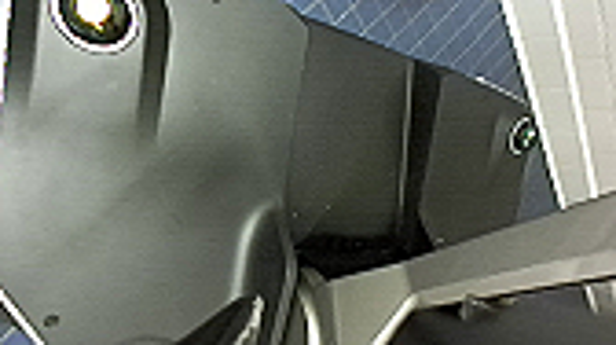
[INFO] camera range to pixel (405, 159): 44.5 centimetres
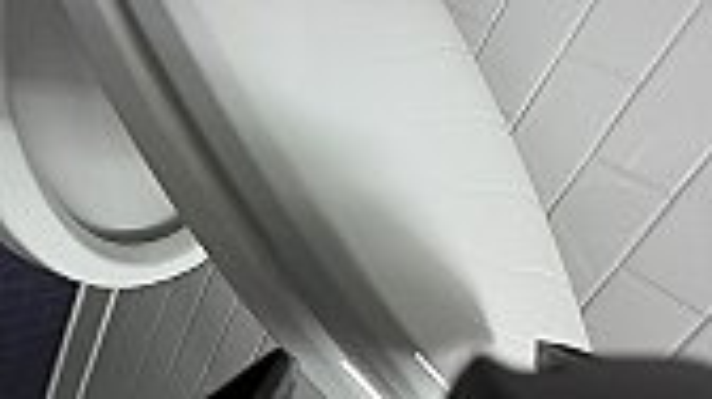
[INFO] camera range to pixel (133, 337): 85.6 centimetres
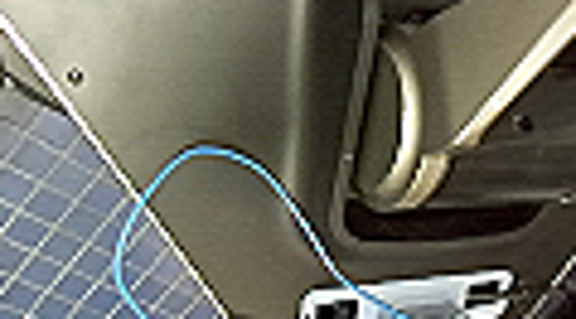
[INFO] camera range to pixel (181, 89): 28.9 centimetres
